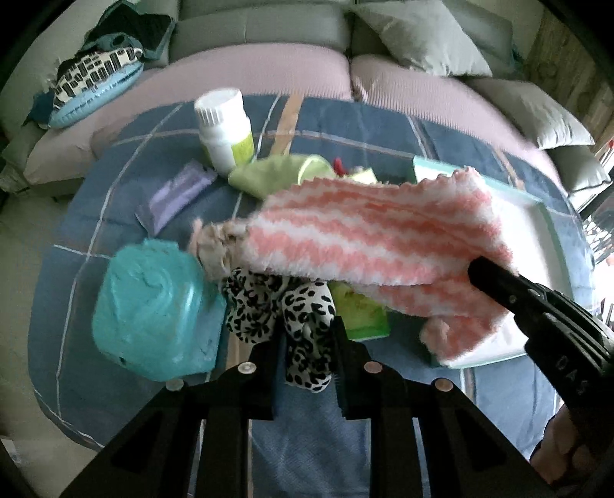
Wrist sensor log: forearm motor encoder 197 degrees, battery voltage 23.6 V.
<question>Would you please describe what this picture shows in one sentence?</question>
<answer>A black gripper reaches over a cluttered table with a dark blue striped cloth, holding assorted items such as a teal bin, a white bottle, a whiteboard and pieces of fabric, with a sofa and cushions behind it.</answer>
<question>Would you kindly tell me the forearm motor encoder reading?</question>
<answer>The forearm motor encoder reads 197 degrees.</answer>
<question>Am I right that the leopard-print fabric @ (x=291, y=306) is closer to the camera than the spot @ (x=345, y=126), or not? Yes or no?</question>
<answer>yes</answer>
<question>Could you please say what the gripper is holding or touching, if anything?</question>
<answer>A pink-and-white striped cloth item.</answer>
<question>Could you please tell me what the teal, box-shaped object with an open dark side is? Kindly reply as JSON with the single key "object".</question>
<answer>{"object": "plastic basket or bin"}</answer>
